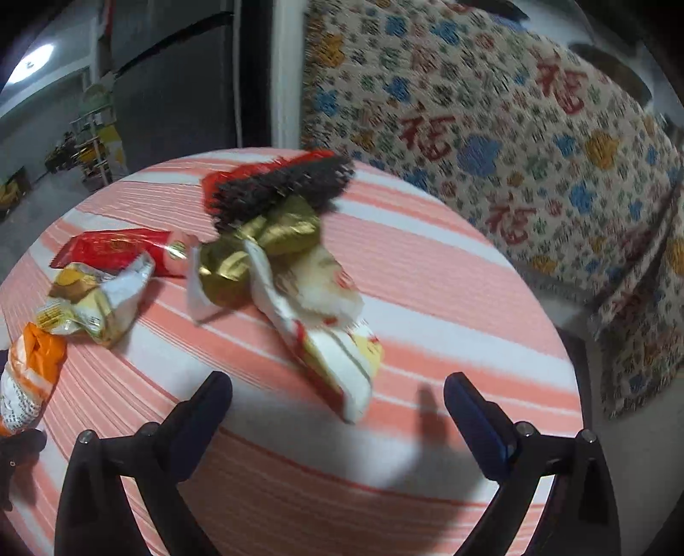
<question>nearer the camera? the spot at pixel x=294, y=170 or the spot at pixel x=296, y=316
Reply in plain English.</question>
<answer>Of the two, the spot at pixel x=294, y=170 and the spot at pixel x=296, y=316, the one nearest the camera is the spot at pixel x=296, y=316.</answer>
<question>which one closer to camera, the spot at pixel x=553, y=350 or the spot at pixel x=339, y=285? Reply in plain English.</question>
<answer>Of the spot at pixel x=553, y=350 and the spot at pixel x=339, y=285, nearest the camera position is the spot at pixel x=339, y=285.</answer>
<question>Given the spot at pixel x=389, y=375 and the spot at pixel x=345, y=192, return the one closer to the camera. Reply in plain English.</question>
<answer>Between the spot at pixel x=389, y=375 and the spot at pixel x=345, y=192, the one closer to the camera is the spot at pixel x=389, y=375.</answer>
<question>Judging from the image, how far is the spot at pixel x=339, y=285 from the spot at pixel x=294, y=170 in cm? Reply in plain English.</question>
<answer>In the real scene, the spot at pixel x=339, y=285 and the spot at pixel x=294, y=170 are separated by 9.3 cm, point to point.</answer>
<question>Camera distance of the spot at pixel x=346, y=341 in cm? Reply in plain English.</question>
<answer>The depth of the spot at pixel x=346, y=341 is 12.2 cm.</answer>
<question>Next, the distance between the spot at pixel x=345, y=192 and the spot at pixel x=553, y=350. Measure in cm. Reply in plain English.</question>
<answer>In the real scene, the spot at pixel x=345, y=192 and the spot at pixel x=553, y=350 are separated by 24.6 cm, point to point.</answer>
